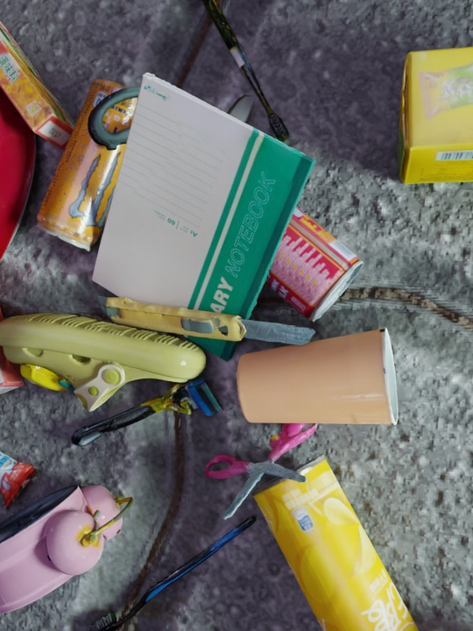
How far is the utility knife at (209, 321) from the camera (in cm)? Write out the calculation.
Edges: (104, 307), (311, 339)
Actual span across the view: about 18.0 cm
Span in pixels = sqrt((311 - 104)^2 + (339 - 307)^2) = 209 px
Focal length: about 800 px
Depth = focal length * actual span / span in pixels = 800 * 18.0 / 209 = 68.9 cm
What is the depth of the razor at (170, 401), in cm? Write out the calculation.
Edges: (70, 441), (213, 393)
Actual span across the view: about 13.5 cm
Span in pixels = sqrt((213 - 70)^2 + (441 - 393)^2) = 151 px
Depth = focal length * actual span / span in pixels = 800 * 13.5 / 151 = 71.5 cm
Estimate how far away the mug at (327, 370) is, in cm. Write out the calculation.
Edges: (237, 388), (396, 375)
Actual span across the view: about 13.2 cm
Span in pixels = sqrt((396 - 237)^2 + (388 - 375)^2) = 160 px
Depth = focal length * actual span / span in pixels = 800 * 13.2 / 160 = 66.0 cm
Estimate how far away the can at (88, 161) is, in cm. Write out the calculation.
Edges: (122, 85), (61, 239)
Actual span across the view: about 14.9 cm
Span in pixels = sqrt((122 - 61)^2 + (239 - 85)^2) = 166 px
Depth = focal length * actual span / span in pixels = 800 * 14.9 / 166 = 71.8 cm
